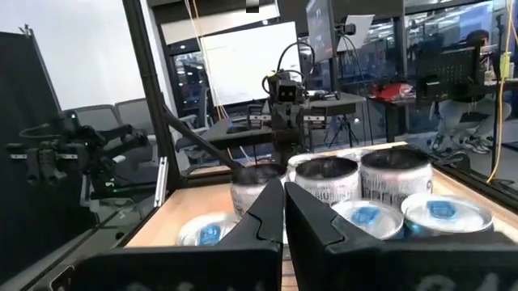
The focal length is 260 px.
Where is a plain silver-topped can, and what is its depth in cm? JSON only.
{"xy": [439, 214], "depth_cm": 17.7}
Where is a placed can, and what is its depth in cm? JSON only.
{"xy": [376, 217], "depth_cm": 18.7}
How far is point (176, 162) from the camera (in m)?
0.814
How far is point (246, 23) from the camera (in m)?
3.625
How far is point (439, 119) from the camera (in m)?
3.299
